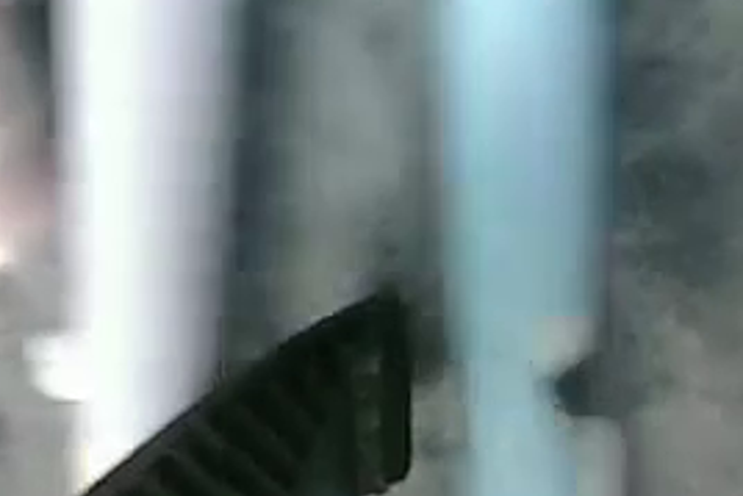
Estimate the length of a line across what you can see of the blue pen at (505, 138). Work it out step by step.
Real size ≈ 1.4 cm
Edge pixels: (442, 138), (608, 138)
Size in pixels = 608 − 442 = 166 px
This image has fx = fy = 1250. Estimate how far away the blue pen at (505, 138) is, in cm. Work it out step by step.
Distance from the camera = focal length × real size / size in pixels = 1250 × 1.4 / 166 = 10.5 cm
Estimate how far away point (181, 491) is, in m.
0.10
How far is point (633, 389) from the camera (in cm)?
11.7
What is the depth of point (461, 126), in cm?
10.2
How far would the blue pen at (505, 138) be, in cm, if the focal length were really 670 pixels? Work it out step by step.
Distance from the camera = focal length × real size / size in pixels = 670 × 1.4 / 166 = 5.7 cm
